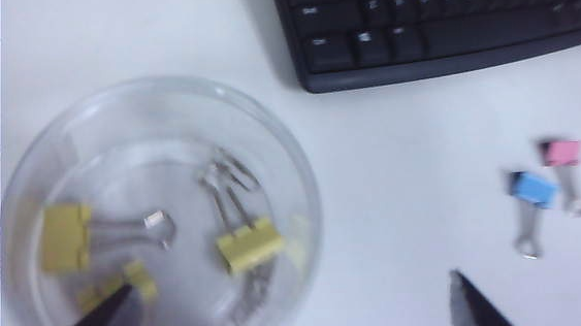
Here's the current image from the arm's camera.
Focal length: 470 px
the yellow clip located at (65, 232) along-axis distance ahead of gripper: 8 cm
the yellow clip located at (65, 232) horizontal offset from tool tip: 10 cm to the left
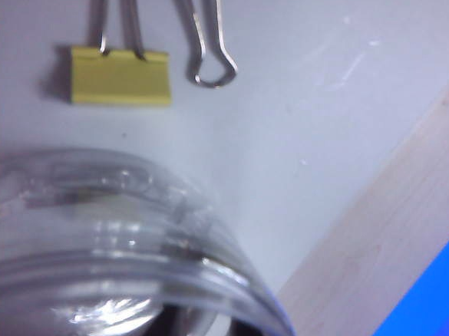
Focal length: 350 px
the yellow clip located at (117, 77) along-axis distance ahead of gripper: 3 cm
